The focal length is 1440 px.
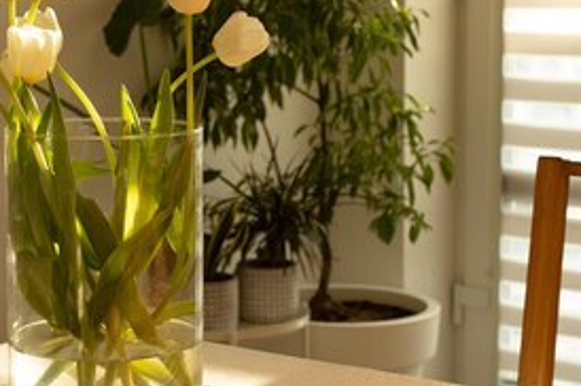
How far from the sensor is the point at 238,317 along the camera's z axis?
360cm

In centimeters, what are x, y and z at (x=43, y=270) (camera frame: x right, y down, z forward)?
(-25, 8, 145)

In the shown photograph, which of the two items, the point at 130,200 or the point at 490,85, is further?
the point at 490,85

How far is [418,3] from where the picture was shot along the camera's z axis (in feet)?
13.8

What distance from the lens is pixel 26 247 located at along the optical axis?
1.45 m

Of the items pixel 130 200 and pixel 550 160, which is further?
pixel 550 160

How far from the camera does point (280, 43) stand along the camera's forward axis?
3512mm

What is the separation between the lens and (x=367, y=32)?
356 cm

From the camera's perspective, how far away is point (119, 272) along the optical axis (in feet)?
4.71

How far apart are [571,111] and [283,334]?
3.88 ft

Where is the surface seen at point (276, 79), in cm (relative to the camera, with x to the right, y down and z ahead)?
(-3, -28, 349)

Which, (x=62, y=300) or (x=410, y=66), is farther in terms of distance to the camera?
(x=410, y=66)

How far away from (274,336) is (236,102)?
591 mm

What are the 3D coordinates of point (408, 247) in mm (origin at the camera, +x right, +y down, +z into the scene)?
(341, 156, 4205)

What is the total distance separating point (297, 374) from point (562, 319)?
246cm

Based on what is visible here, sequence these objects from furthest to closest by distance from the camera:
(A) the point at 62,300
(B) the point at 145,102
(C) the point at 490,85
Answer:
(C) the point at 490,85, (B) the point at 145,102, (A) the point at 62,300

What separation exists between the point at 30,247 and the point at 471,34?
306cm

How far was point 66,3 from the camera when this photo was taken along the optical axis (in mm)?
3444

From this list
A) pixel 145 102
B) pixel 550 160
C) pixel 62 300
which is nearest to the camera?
pixel 62 300

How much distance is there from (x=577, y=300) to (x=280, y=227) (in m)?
1.03

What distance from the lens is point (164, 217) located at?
4.78ft

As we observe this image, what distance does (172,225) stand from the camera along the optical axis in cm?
147

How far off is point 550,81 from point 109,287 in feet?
9.78
